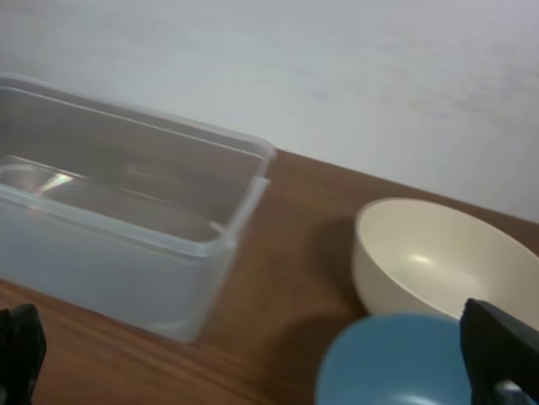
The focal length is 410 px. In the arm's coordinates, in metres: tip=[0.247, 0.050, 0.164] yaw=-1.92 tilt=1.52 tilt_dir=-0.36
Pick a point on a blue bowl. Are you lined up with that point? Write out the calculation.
Blue bowl: pixel (392, 365)
Going straight down, the gripper lands: below the picture
Error right in the picture ≈ 0.126 m
Error up in the picture ≈ 0.117 m
Picture right, in the arm's axes = (cos(yaw), sin(yaw)) = (cos(-1.92), sin(-1.92)) = (-0.342, -0.940)
Picture up, in the arm's axes = (-sin(yaw), cos(yaw)) = (0.940, -0.342)
Move = error right * picture right + error up * picture up = 0.126 * (-0.342, -0.940) + 0.117 * (0.940, -0.342) = (0.067, -0.158) m
Goal = tip + move = (0.247, 0.050) + (0.067, -0.158) = (0.314, -0.108) m
Distance to move = sqrt(0.067^2 + (-0.158)^2) = 0.172 m
Lined up (within 0.02 m)? 0.172 >= 0.02, so no
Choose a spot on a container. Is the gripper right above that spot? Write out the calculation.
Container: pixel (86, 196)
Going straight down, the gripper lands: below the picture
Error right in the picture ≈ -0.142 m
Error up in the picture ≈ 0.312 m
Picture right, in the arm's axes = (cos(yaw), sin(yaw)) = (cos(-1.92), sin(-1.92)) = (-0.342, -0.940)
Picture up, in the arm's axes = (-sin(yaw), cos(yaw)) = (0.940, -0.342)
Move = error right * picture right + error up * picture up = -0.142 * (-0.342, -0.940) + 0.312 * (0.940, -0.342) = (0.342, 0.027) m
Goal = tip + move = (0.247, 0.050) + (0.342, 0.027) = (0.589, 0.077) m
Distance to move = sqrt(0.342^2 + 0.027^2) = 0.343 m
Lined up (within 0.02 m)? 0.343 >= 0.02, so no
